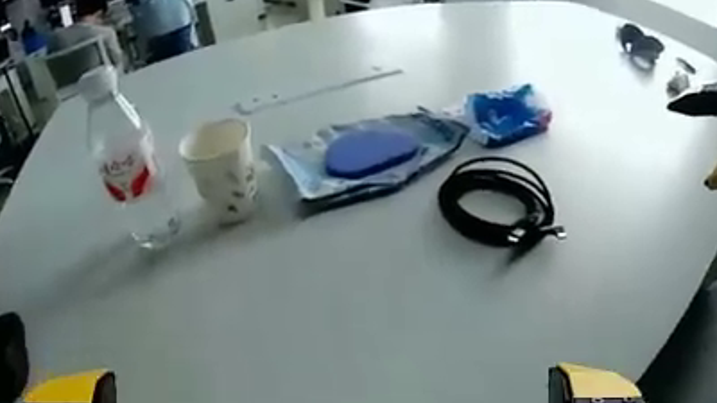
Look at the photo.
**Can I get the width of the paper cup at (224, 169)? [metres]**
Roughly 0.056 m

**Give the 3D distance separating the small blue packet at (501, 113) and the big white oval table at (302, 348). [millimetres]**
Roughly 390 mm

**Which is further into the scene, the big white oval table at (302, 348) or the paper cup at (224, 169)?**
The paper cup

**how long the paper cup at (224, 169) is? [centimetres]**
Roughly 10.2 cm

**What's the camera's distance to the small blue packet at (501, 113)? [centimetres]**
Roughly 44.7 cm

